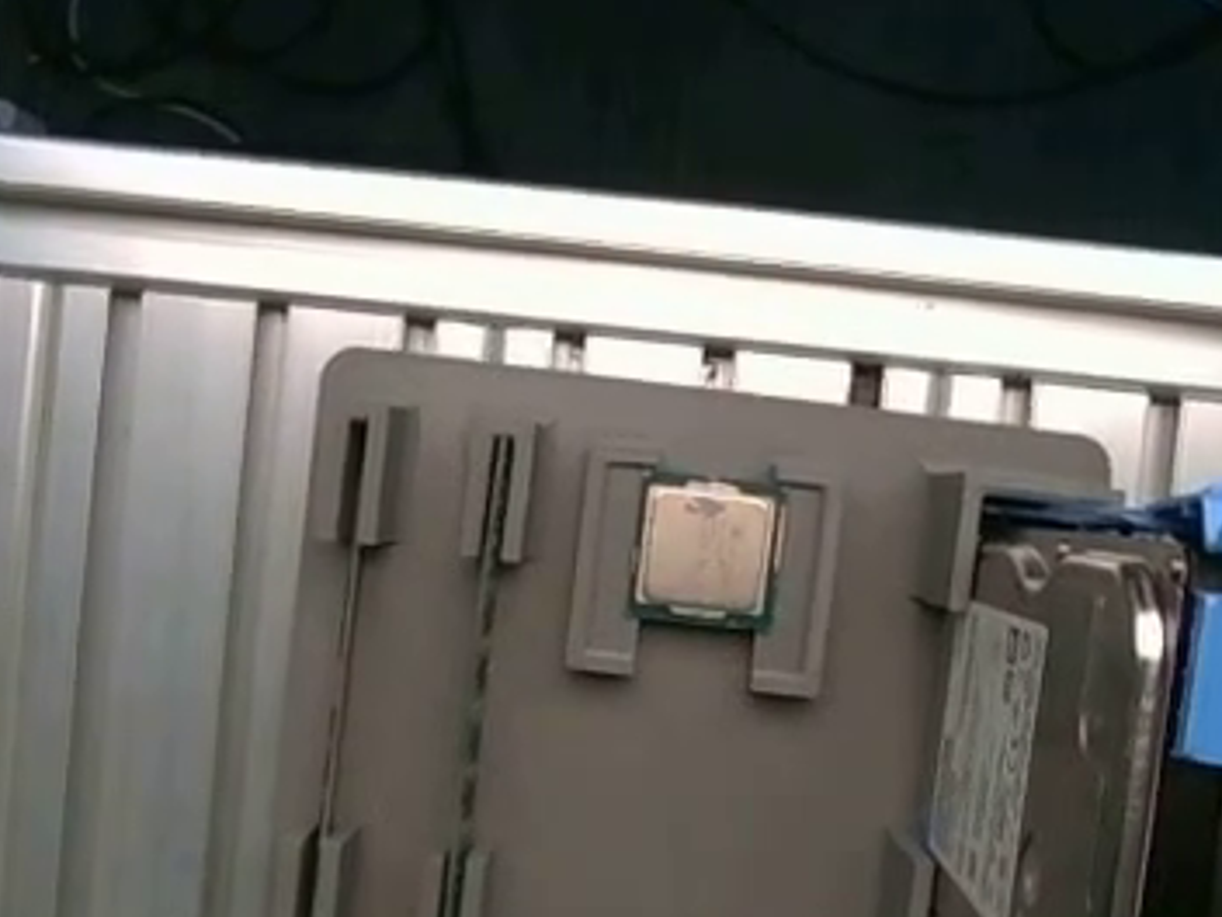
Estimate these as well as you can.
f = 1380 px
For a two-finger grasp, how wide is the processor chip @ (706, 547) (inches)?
roughly 1.3 in
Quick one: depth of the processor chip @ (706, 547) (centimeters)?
roughly 34.5 cm
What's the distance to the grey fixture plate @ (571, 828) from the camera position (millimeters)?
roughly 359 mm
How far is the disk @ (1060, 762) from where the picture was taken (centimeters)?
roughly 24.5 cm
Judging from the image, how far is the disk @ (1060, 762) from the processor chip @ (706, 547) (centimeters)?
roughly 12.2 cm
